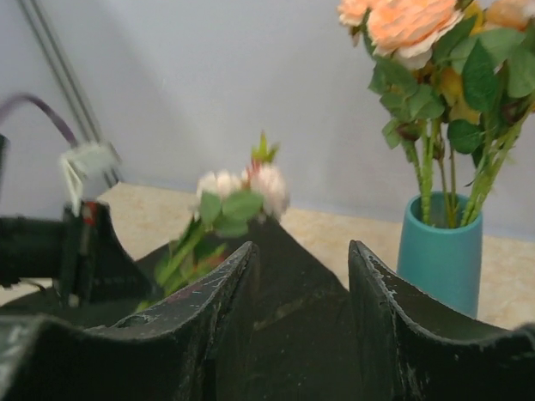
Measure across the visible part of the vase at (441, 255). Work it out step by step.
Actual size ≈ 7.8 cm
Opposite edges: (399, 250), (481, 261)
Size in pixels = √((481 − 399)² + (261 − 250)²) = 83 px
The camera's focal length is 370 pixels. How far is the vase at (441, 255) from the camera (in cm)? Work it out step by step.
Distance = focal length × actual size / size in pixels = 370 × 7.8 / 83 = 34.8 cm
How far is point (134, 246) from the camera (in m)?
0.712
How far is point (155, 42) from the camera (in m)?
0.711
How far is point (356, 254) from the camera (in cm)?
12.5
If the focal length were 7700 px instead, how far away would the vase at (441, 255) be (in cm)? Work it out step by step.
Distance = focal length × actual size / size in pixels = 7700 × 7.8 / 83 = 723.6 cm
